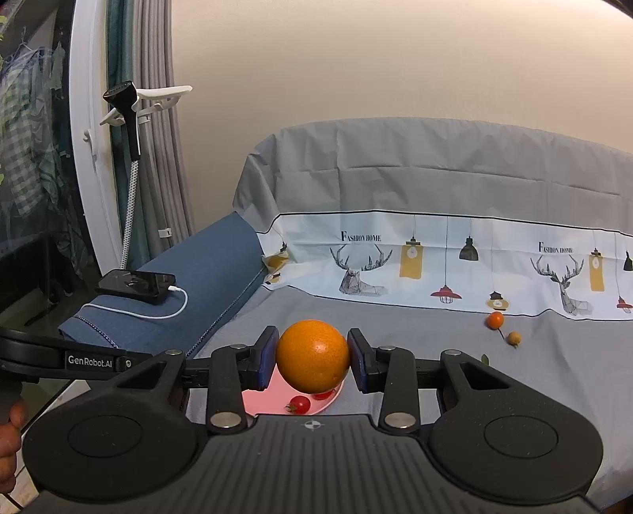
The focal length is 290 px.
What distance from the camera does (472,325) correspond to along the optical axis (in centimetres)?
57.9

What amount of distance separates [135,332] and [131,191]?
603mm

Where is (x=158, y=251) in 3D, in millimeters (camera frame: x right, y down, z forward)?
(-576, -51, 995)

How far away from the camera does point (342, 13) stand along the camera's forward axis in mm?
744

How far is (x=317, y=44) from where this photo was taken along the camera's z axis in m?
0.815

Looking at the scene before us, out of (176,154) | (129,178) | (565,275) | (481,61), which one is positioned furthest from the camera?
(176,154)

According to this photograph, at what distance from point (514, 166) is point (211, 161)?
1.094 metres

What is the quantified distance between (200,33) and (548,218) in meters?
1.448

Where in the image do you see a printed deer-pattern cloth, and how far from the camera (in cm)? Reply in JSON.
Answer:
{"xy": [455, 265], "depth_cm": 76.2}

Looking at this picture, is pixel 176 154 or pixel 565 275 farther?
pixel 176 154

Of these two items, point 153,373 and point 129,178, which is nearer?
point 153,373

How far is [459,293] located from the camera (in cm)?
69.3

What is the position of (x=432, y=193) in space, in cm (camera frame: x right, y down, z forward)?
(32.6, -19.8, 75.7)

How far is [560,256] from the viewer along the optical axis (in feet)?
2.138

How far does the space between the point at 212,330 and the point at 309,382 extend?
20.59 inches

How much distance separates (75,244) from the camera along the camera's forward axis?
1.560 m

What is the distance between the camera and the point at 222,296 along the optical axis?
2.079 ft

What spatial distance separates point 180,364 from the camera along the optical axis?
82mm
